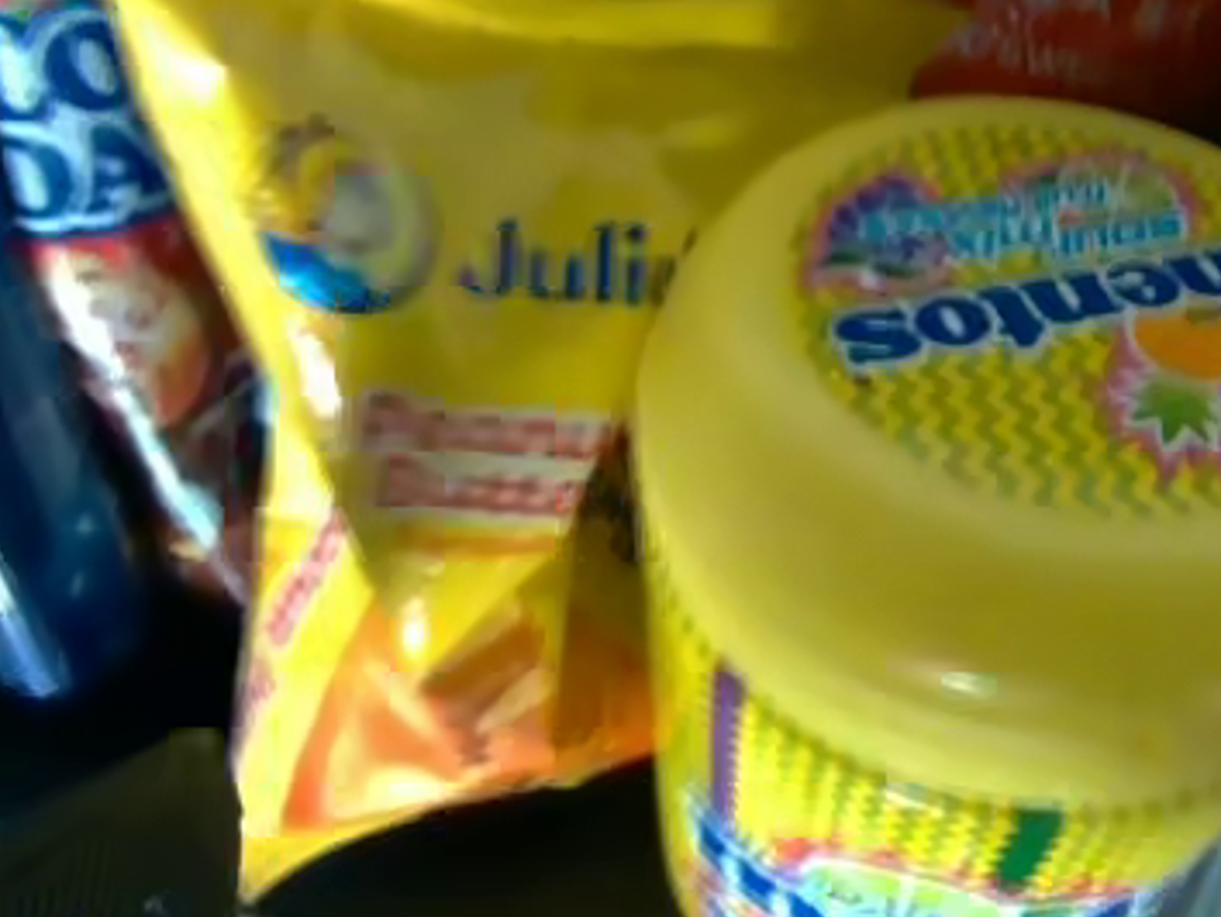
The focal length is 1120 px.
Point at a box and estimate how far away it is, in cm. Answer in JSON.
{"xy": [505, 894], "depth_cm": 14.8}
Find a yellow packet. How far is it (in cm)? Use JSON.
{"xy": [457, 118], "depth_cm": 8.0}
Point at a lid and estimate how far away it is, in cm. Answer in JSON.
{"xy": [1039, 432], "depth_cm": 6.8}
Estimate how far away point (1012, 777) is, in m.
0.07
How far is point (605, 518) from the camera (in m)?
0.10
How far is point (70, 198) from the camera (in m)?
0.13
